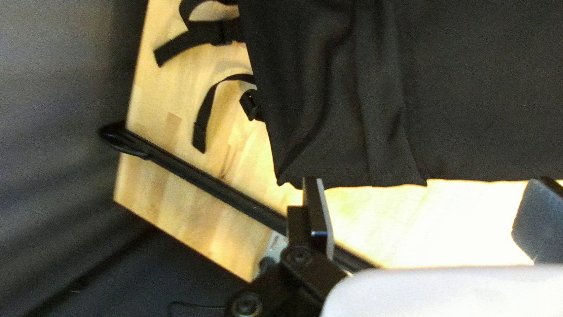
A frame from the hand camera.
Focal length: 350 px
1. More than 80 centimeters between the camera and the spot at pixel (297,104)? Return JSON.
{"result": false}
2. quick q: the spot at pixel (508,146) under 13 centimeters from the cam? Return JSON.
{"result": false}
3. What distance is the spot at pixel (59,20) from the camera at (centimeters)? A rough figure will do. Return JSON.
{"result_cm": 55}
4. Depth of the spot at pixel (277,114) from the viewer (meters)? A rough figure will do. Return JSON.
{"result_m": 0.41}
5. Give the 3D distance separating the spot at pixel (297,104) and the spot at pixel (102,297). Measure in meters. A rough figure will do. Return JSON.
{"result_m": 0.60}
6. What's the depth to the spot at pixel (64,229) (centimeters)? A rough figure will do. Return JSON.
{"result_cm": 71}
